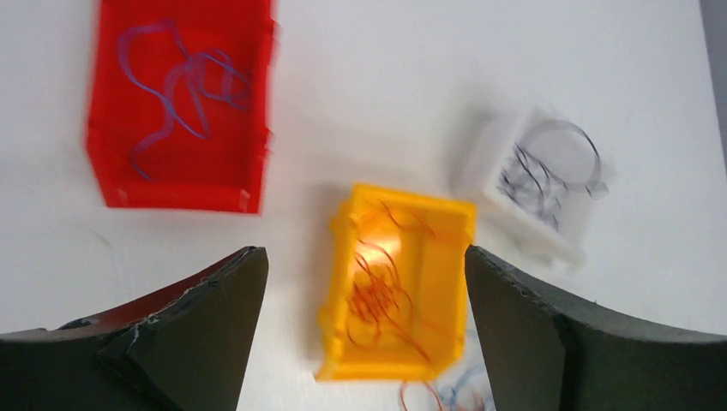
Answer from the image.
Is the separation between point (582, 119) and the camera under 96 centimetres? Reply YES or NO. YES.
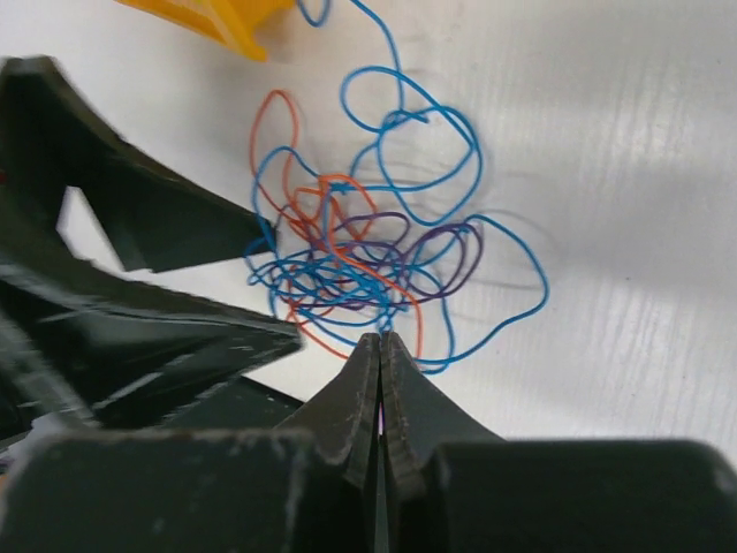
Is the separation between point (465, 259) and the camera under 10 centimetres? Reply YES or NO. NO.
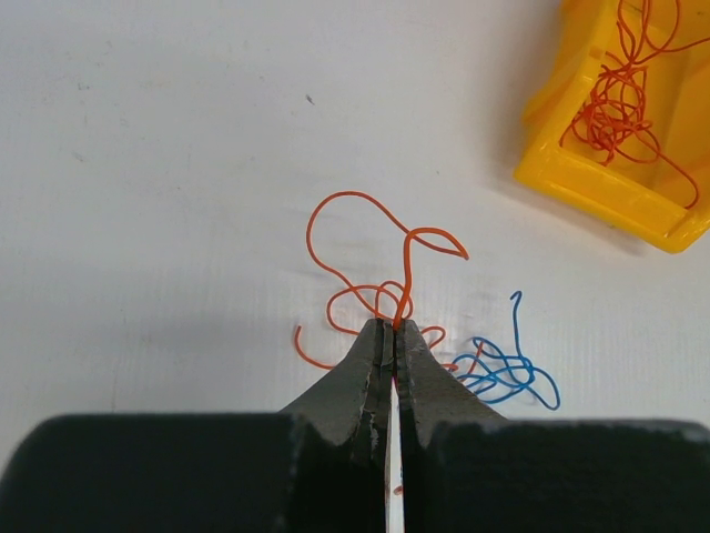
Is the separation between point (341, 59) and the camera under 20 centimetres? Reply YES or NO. NO.
